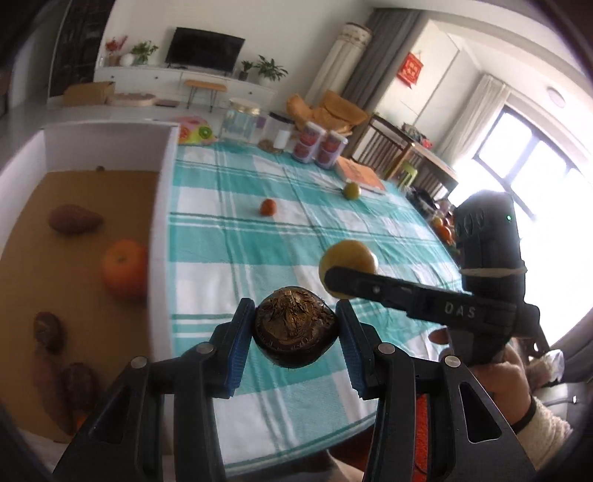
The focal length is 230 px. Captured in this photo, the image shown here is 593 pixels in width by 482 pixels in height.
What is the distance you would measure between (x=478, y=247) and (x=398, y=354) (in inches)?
5.28

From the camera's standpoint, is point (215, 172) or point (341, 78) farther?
point (341, 78)

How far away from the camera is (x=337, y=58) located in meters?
2.106

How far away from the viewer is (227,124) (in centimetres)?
52.4

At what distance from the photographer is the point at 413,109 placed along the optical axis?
2330 mm

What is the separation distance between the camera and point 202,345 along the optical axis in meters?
0.076

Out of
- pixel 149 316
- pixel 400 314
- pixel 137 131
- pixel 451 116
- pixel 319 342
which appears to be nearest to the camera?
pixel 319 342

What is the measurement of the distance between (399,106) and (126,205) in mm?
3044

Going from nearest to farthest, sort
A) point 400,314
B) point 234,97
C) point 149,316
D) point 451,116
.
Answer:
1. point 149,316
2. point 400,314
3. point 234,97
4. point 451,116

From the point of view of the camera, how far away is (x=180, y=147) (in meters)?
0.469

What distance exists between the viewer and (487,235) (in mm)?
123

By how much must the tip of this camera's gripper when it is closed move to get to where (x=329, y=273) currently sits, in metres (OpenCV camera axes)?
(0.026, -0.015, 0.033)

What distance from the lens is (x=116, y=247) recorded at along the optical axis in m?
0.188

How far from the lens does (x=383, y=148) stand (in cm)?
228.6

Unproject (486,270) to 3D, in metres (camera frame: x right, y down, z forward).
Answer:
(0.139, 0.018, 0.120)

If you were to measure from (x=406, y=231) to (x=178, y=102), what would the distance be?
2711 mm

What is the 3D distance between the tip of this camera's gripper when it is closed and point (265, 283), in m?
0.194

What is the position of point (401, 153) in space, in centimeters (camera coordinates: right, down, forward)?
(107.2, -90.7, 195.6)

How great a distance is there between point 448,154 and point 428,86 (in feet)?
3.690

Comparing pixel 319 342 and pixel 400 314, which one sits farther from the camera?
pixel 400 314

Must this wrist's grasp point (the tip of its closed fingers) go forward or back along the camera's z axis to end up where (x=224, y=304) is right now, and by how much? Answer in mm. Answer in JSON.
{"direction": "forward", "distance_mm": 140}

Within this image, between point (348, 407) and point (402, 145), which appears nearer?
point (348, 407)

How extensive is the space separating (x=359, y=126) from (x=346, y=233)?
97.33 inches

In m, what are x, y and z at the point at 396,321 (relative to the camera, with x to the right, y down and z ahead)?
(0.187, 0.139, 0.372)

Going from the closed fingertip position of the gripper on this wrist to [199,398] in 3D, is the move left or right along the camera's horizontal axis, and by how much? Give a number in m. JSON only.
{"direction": "left", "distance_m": 0.027}

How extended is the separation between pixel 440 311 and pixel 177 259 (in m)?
0.297

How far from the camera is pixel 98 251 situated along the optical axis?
21.8 cm
